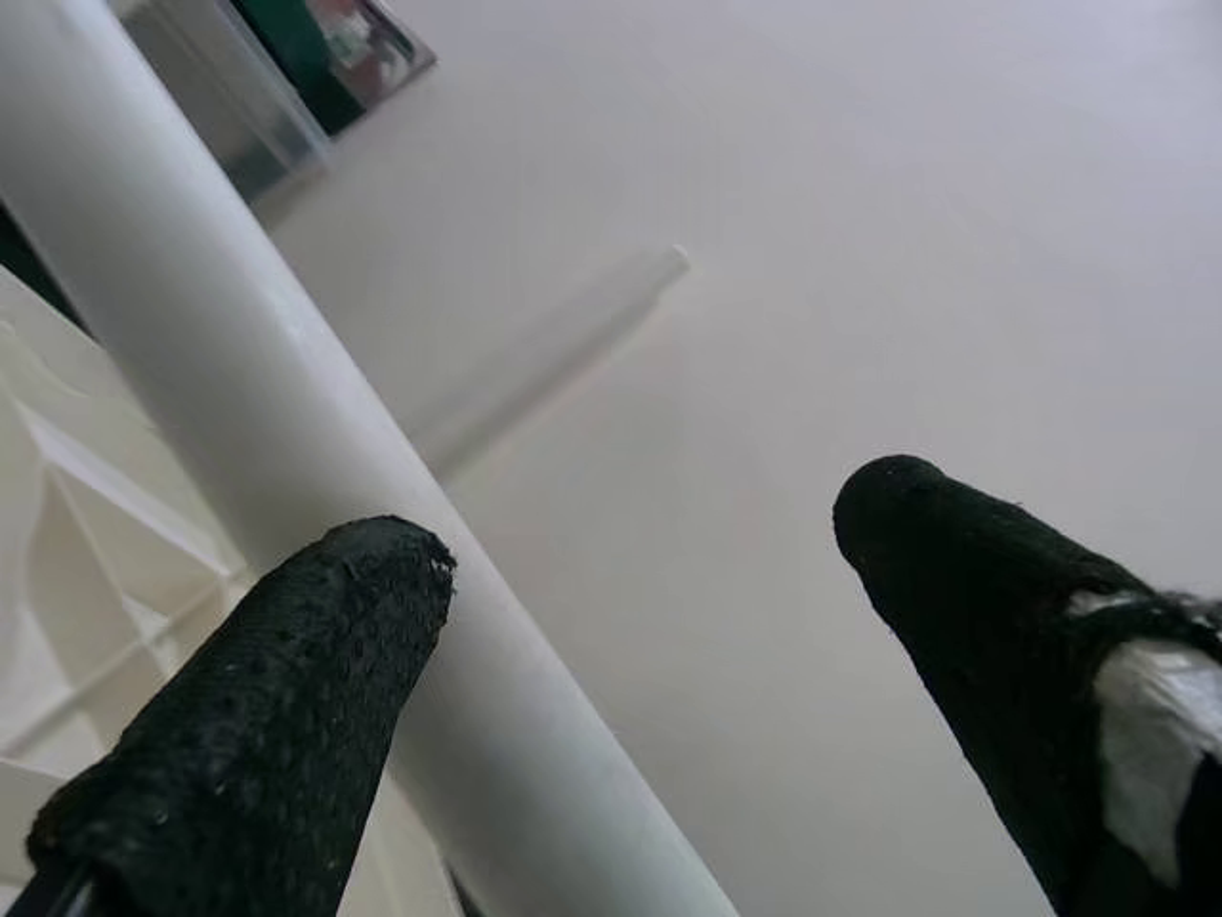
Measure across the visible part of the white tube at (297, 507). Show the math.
Actual span ≈ 2.6 cm
Opposite edges: (241, 547), (400, 436)
Apparent span = sqrt((400 - 241)^2 + (547 - 436)^2) = 194 px
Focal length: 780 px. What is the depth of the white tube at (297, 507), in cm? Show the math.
Depth = focal length * actual span / apparent span = 780 * 2.6 / 194 = 10.5 cm
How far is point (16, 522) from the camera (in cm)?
29.4
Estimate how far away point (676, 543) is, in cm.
60.4
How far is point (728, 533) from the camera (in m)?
0.60
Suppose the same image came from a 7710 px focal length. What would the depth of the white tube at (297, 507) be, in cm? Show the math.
Depth = focal length * actual span / apparent span = 7710 * 2.6 / 194 = 103.3 cm
